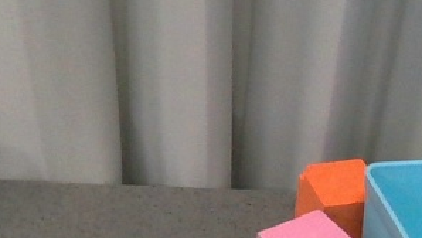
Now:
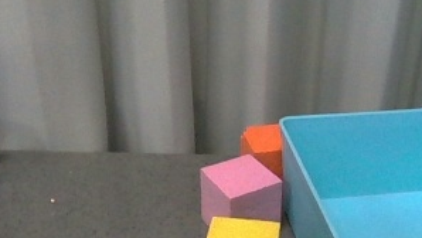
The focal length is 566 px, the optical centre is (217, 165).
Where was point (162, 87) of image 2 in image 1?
[195, 107]
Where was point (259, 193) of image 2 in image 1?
out of view
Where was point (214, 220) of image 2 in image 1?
out of view
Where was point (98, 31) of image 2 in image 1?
[113, 34]
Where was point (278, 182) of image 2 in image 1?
out of view
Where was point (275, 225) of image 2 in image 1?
out of view
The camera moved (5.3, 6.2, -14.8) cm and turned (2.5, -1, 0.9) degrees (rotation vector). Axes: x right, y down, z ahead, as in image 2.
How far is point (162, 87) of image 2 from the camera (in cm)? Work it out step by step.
Same point in image 1: (195, 107)
Lens distortion: small
Corrected for the turn = (195, 107) rotated by (-2.5, 1, -0.9) degrees = (204, 132)
Disparity in y = 132 - 87 = 45 px
Pixels from centre = 132 - 165 = -33 px
Depth = (focal length * move down - pixels from centre * move ahead) / disparity = (566 * 6.2 - (-33) * (-14.8)) / 45 = (3509.2 - 488.4) / 45 = 3020.8 / 45 = 67.1 cm
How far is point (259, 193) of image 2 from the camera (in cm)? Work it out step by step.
Same point in image 1: out of view, so can't triangulate
Depth ≈ 52.1 cm
